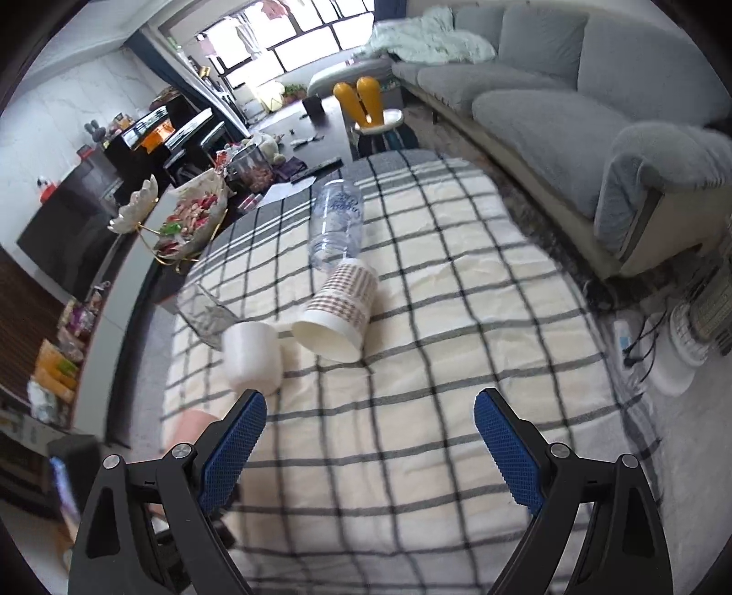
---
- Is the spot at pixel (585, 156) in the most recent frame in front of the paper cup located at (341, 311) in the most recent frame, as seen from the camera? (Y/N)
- N
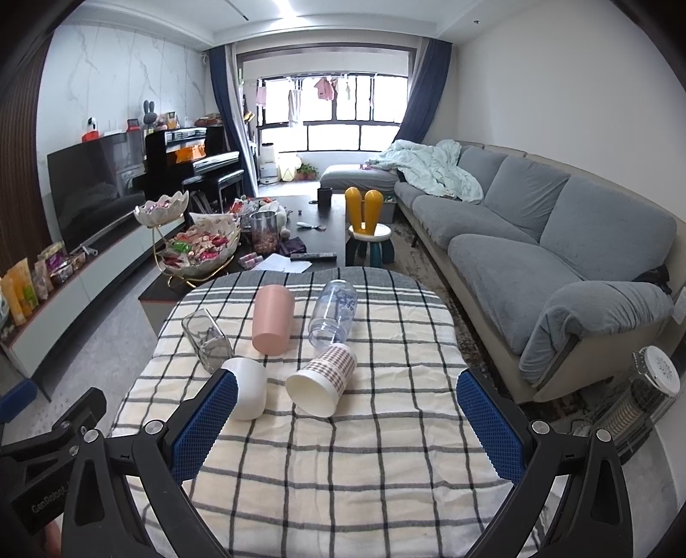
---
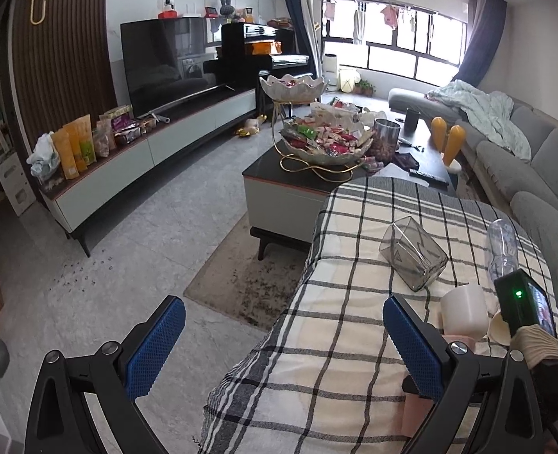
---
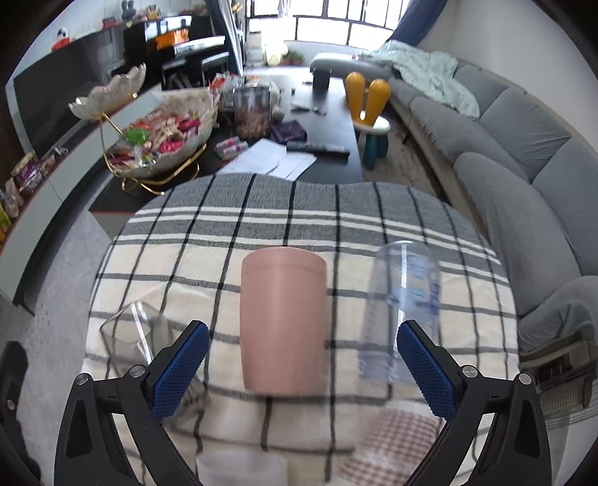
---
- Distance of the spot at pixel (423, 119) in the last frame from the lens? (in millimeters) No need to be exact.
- Approx. 1016 mm
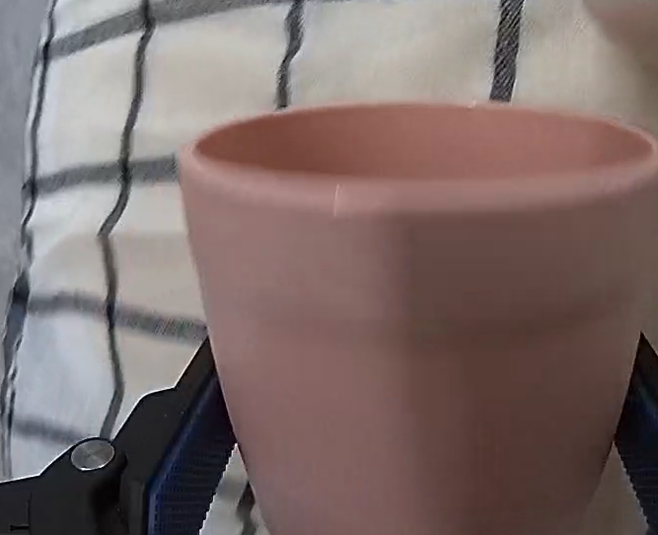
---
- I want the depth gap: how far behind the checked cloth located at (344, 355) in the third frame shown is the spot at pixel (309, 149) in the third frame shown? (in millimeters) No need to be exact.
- Approx. 398 mm
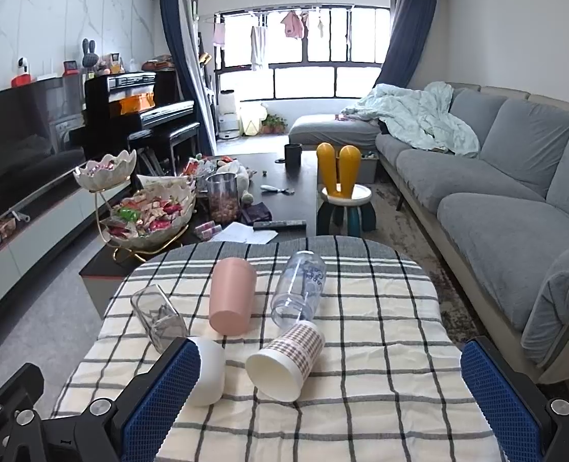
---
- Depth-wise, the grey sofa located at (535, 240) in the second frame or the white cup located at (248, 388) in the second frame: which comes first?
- The white cup
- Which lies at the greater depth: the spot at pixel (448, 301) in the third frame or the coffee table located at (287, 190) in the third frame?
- The coffee table located at (287, 190) in the third frame
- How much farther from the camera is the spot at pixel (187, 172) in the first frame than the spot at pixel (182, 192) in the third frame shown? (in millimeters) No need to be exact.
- 463 mm
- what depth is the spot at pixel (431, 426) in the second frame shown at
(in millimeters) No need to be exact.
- Approx. 313 mm
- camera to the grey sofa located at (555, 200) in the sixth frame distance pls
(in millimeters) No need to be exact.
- Approx. 1023 mm
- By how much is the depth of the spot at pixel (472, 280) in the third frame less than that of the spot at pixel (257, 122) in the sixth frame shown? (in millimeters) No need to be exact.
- 4424 mm
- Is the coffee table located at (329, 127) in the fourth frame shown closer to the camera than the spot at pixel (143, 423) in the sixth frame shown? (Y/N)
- N
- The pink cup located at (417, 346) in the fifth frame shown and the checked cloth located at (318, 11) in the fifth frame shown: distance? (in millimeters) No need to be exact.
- Approx. 120 mm
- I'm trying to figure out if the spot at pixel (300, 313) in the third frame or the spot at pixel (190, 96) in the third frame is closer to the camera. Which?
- The spot at pixel (300, 313) in the third frame
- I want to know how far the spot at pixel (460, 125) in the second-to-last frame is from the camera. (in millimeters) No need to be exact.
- Approx. 126 mm
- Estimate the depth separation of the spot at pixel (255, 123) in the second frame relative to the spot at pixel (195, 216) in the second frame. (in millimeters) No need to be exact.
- Approx. 2766 mm
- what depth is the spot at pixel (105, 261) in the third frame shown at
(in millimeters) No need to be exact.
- Approx. 985 mm
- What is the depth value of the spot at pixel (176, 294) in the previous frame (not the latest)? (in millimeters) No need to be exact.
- Approx. 191 mm
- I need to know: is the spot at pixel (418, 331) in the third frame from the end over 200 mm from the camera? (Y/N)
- N
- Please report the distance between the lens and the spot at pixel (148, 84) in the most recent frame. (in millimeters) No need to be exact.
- Approx. 2789 mm
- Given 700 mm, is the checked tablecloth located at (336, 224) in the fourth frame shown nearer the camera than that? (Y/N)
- Y
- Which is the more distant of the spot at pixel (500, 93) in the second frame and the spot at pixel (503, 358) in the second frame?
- The spot at pixel (500, 93) in the second frame
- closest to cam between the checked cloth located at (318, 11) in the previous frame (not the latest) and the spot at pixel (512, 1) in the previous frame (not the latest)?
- The spot at pixel (512, 1) in the previous frame (not the latest)
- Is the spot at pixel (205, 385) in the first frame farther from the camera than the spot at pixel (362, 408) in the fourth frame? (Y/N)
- Y
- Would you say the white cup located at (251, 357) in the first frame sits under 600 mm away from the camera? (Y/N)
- Y
